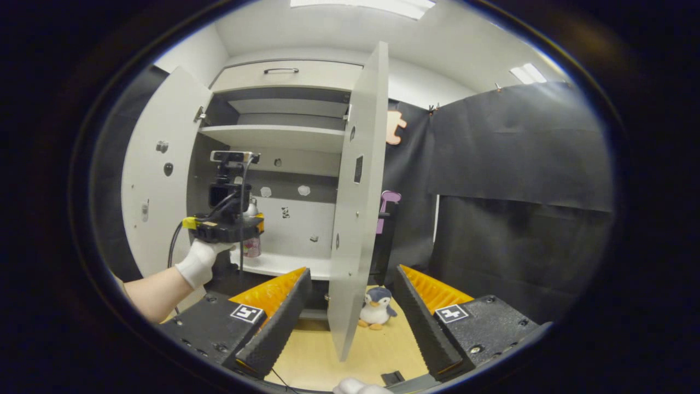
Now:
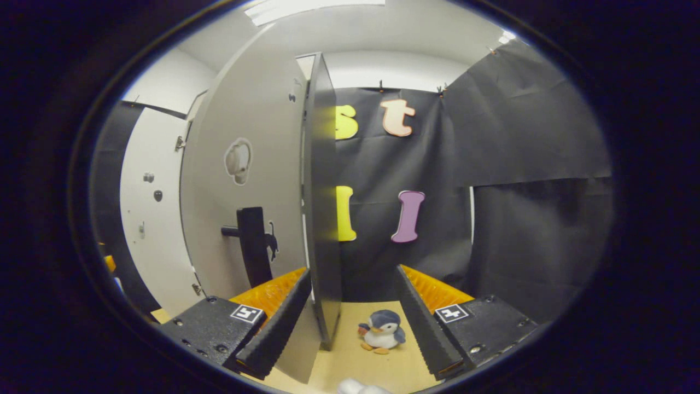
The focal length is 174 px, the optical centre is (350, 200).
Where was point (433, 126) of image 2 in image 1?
[418, 139]
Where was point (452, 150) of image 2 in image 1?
[429, 163]
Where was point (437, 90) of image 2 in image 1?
[429, 108]
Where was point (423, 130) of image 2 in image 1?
[409, 142]
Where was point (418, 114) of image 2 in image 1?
[408, 127]
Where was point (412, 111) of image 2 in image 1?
[404, 124]
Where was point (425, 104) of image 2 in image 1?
[416, 119]
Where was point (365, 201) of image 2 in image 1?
hidden
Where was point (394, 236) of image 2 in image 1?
hidden
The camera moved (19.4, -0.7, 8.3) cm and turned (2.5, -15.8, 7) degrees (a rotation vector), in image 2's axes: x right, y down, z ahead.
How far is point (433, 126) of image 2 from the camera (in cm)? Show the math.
Same point in image 1: (418, 139)
Lens distortion: too large to triangulate
Depth ≈ 79.9 cm
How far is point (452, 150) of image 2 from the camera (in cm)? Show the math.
Same point in image 1: (429, 163)
Lens distortion: too large to triangulate
Depth ≈ 79.6 cm
